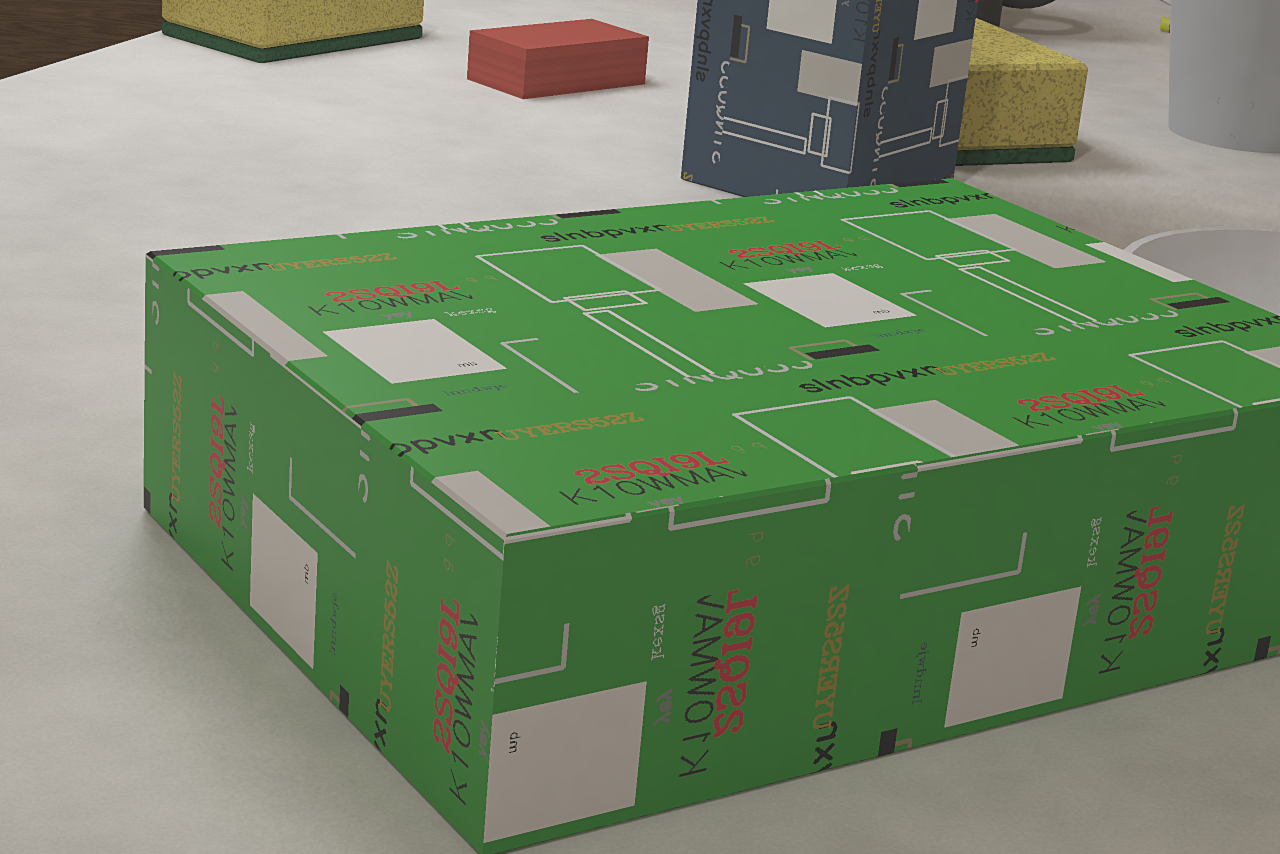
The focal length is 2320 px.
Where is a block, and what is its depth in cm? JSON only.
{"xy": [557, 58], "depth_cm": 95.2}
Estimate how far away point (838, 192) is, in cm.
61.2
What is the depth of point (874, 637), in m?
0.445
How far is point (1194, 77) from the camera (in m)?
0.969
